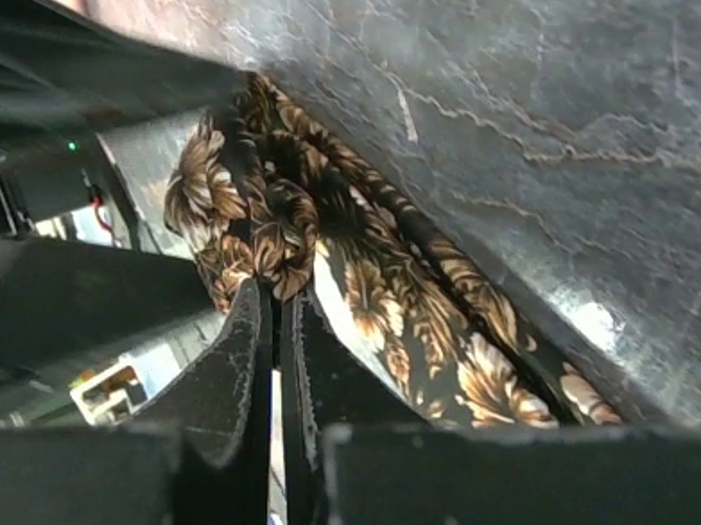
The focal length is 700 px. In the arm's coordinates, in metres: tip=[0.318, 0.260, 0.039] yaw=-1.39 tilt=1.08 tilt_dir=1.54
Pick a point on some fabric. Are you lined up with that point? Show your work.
Fabric: at (271, 201)
Where the gripper would land, going straight down: (350, 268)
Error right in the picture ≈ -0.014 m
Error up in the picture ≈ 0.014 m
Picture right, in the arm's axes = (cos(yaw), sin(yaw)) = (cos(-1.39), sin(-1.39)) = (0.180, -0.984)
Picture up, in the arm's axes = (-sin(yaw), cos(yaw)) = (0.984, 0.180)
Move = error right × picture right + error up × picture up = -0.014 × (0.180, -0.984) + 0.014 × (0.984, 0.180) = (0.011, 0.016) m
Goal = tip + move = (0.318, 0.260) + (0.011, 0.016) = (0.329, 0.276) m
Distance to move = √(0.011² + 0.016²) = 0.019 m
Lined up (within 0.02 m)? 0.019 < 0.02, so yes
